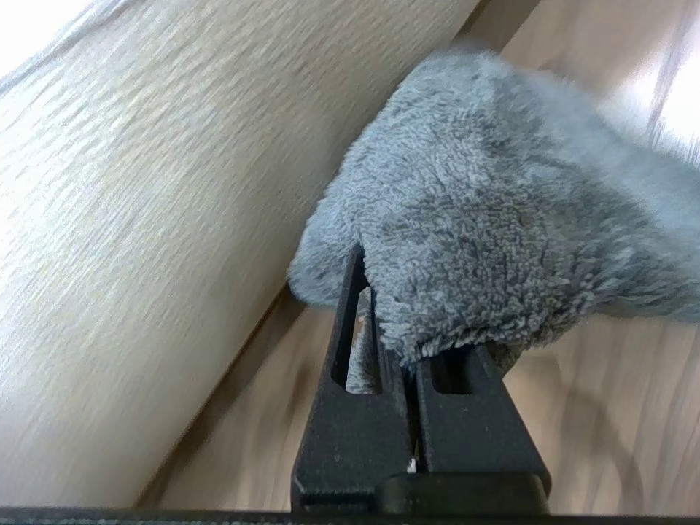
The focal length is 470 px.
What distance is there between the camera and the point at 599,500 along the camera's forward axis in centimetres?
21.4

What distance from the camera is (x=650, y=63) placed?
0.611 ft

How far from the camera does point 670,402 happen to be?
19.7cm

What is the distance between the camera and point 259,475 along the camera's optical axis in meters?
0.290

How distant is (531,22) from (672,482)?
8.34 inches

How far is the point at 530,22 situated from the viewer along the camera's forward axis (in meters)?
0.204

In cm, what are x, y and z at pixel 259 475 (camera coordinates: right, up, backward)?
(-5.7, -13.3, -29.1)

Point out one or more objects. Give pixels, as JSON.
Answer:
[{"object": "cloth", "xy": [515, 219]}]

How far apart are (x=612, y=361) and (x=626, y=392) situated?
1.5cm

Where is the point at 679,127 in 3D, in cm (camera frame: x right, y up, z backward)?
(13.3, 5.5, -18.5)

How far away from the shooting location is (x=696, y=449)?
194 mm

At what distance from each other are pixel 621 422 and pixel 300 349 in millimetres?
166

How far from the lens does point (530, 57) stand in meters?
0.205

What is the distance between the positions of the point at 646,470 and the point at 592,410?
33mm

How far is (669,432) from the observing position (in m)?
0.199
